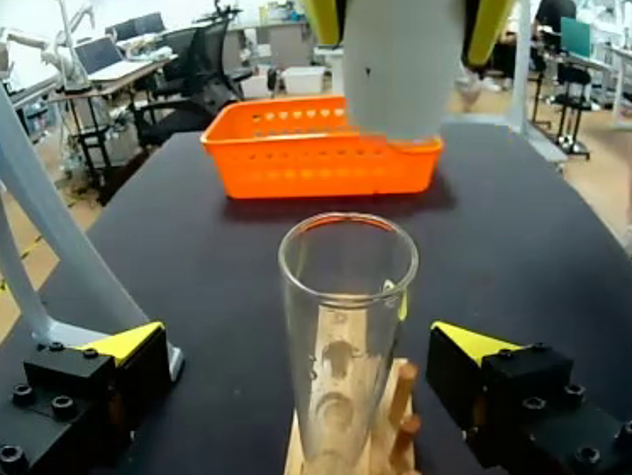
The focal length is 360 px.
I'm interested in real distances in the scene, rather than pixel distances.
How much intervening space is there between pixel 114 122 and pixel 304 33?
2172mm

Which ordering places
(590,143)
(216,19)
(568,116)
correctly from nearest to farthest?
(590,143) < (568,116) < (216,19)

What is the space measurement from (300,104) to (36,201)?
16.33 inches

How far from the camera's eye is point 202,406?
0.237 metres

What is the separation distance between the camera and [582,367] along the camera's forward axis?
22.5 cm

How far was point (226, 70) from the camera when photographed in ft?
11.564

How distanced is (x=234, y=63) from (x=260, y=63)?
28.5cm

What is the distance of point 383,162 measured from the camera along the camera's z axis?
40.8 centimetres

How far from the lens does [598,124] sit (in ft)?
8.586

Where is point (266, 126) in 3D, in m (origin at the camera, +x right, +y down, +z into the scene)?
(-0.074, -0.169, 0.527)

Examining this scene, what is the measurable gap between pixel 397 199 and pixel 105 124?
251.8 cm

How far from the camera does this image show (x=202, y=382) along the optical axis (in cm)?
25.4

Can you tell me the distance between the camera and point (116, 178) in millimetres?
2108

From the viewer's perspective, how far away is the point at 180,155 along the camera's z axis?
58.7 centimetres

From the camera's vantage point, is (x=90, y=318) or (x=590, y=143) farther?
(x=590, y=143)

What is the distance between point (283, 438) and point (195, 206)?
1.061 ft

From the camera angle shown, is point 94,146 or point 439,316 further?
point 94,146

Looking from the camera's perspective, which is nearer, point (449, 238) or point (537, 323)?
point (537, 323)

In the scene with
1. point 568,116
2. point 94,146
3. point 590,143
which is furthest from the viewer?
point 568,116

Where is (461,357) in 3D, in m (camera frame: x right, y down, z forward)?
(0.039, 0.033, 0.087)

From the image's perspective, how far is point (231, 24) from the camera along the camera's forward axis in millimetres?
3762

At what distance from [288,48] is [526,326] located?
3741 mm

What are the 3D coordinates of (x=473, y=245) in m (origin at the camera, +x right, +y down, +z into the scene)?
(0.169, 0.011, 0.361)
